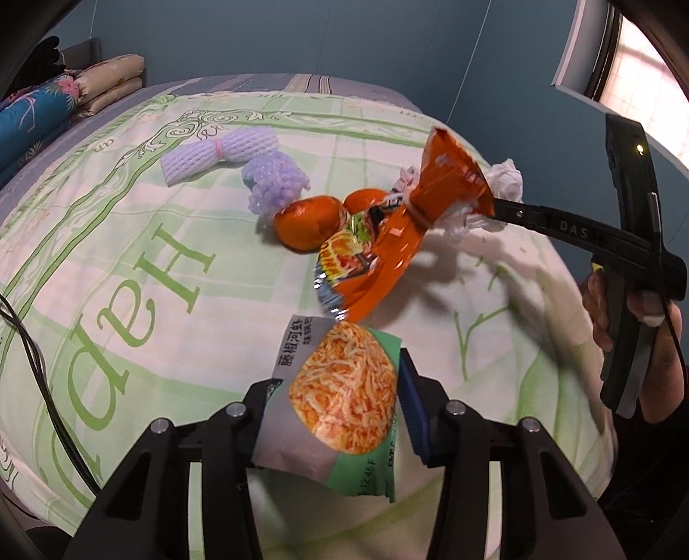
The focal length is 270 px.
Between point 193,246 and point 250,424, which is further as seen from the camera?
point 193,246

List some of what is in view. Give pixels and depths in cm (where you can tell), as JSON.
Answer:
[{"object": "black cable", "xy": [34, 365]}, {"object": "green patterned bedspread", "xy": [129, 258], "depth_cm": 16.8}, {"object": "orange noodle wrapper", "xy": [387, 241], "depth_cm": 14.9}, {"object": "tissue", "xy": [507, 177], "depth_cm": 17.7}]

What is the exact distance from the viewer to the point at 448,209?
5.61 inches

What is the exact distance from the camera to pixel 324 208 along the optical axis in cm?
20.1

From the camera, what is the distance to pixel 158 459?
49 millimetres

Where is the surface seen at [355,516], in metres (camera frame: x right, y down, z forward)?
(0.005, 0.107, 0.093)

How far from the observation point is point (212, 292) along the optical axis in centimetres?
16.5

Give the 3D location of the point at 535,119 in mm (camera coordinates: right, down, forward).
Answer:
(728, -660, 645)

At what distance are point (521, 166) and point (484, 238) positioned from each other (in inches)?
33.93

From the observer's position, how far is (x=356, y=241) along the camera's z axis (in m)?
0.159

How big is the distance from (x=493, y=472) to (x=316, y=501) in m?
0.103

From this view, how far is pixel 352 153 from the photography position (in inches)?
13.42

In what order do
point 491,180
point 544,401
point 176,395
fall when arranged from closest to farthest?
point 176,395
point 544,401
point 491,180

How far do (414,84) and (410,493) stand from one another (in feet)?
5.804

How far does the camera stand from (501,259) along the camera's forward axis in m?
0.236

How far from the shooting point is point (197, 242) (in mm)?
192

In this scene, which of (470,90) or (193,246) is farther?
(470,90)

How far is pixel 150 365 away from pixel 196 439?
9.0cm
